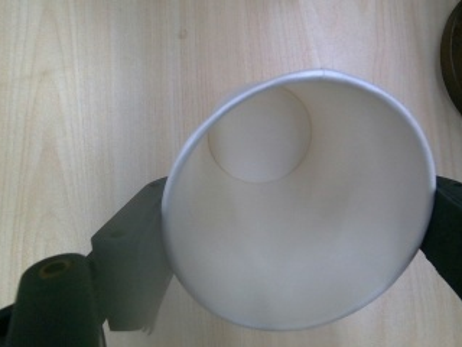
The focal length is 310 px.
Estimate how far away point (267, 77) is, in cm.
18.1
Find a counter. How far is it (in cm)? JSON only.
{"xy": [54, 87], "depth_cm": 17.7}
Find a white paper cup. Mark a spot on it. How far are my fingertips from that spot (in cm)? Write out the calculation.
Where the fingertips would meet: pixel (297, 197), depth: about 11.2 cm
White paper cup: pixel (295, 217), depth: about 13.0 cm
Ahead = object depth - fingertip depth = 13.0 - 11.2 = 1.8 cm
Right of the fingertips: about 0.1 cm
Down from the fingertips: about 1.0 cm
Distance = sqrt(ahead^2 + right^2 + down^2) = sqrt(1.8^2 + 0.1^2 + 1.0^2) = 2.1 cm
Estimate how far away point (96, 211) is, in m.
0.17
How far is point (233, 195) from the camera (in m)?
0.14
